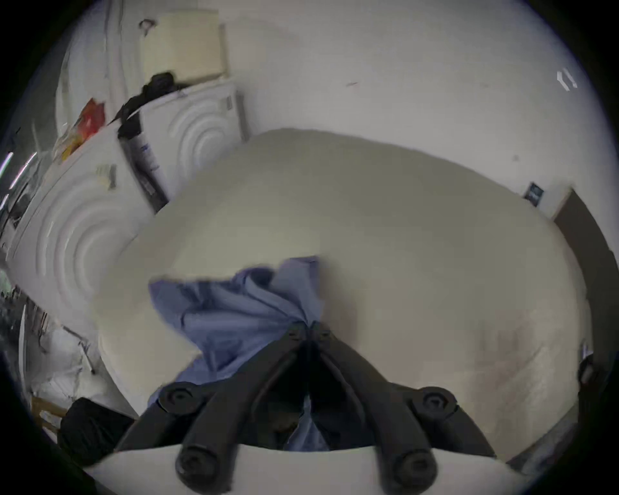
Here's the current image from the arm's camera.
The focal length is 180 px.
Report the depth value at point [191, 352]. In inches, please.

8.2

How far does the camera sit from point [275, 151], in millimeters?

645

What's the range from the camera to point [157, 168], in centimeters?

47.1

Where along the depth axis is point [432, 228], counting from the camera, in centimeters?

35.6

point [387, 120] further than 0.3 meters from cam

Yes.

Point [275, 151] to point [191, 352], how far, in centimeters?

69.3

